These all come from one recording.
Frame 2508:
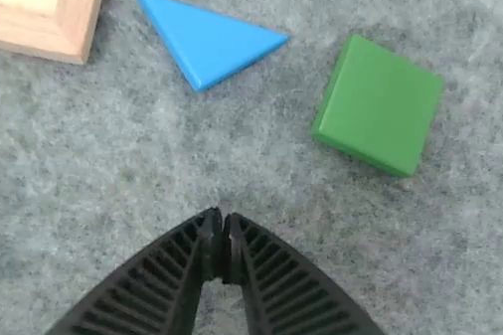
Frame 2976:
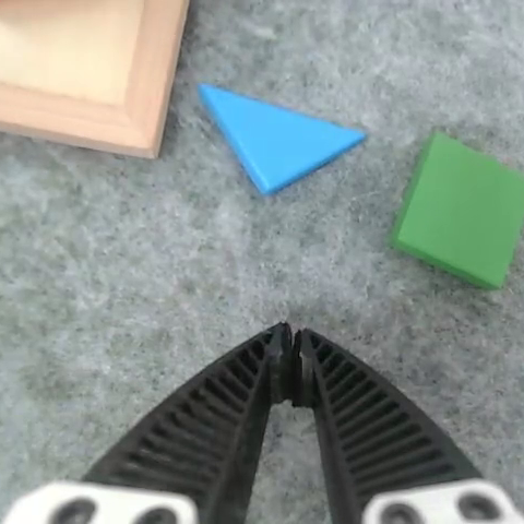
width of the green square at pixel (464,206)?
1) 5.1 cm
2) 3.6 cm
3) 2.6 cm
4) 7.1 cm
2
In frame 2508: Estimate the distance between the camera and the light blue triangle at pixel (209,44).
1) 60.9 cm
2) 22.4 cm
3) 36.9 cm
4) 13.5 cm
4
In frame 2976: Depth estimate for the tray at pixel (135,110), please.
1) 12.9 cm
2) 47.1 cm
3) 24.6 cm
1
